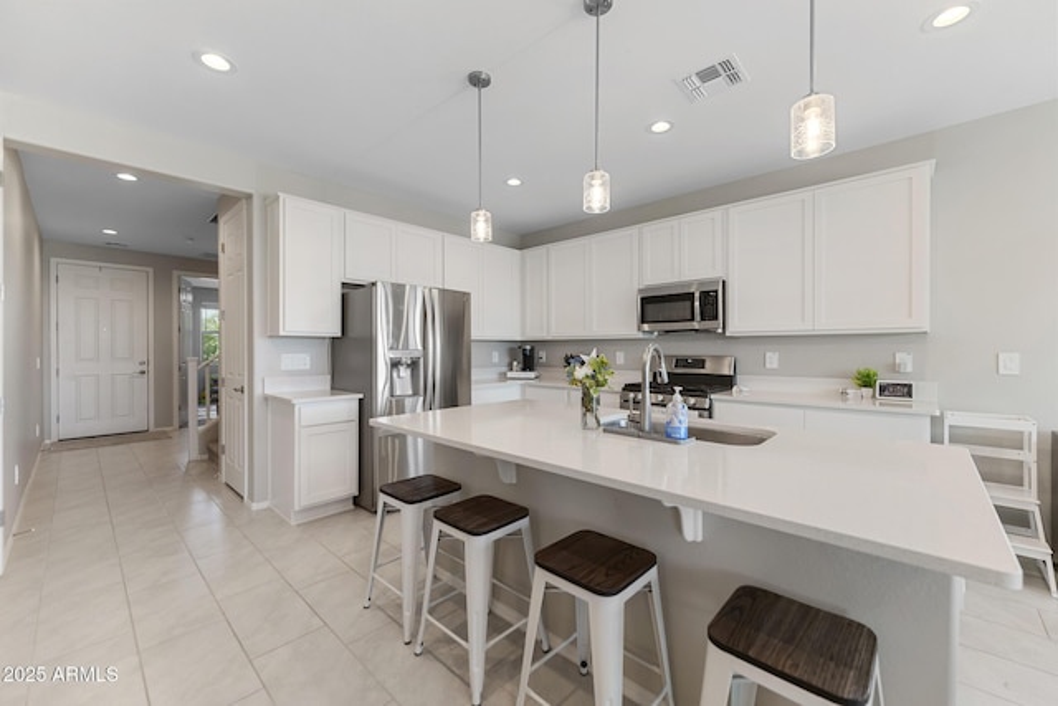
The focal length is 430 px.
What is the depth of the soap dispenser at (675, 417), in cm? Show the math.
Edge pixels: (676, 386), (676, 440)
Actual span ≈ 20.2 cm
Apparent span = 440 - 386 = 54 px
Depth = focal length · actual span / apparent span = 430 · 20.2 / 54 = 160.9 cm
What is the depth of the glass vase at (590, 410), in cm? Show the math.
Edge pixels: (590, 388), (591, 429)
Actual span ≈ 17.3 cm
Apparent span = √((591 - 590)² + (429 - 388)²) = 41 px
Depth = focal length · actual span / apparent span = 430 · 17.3 / 41 = 181.4 cm
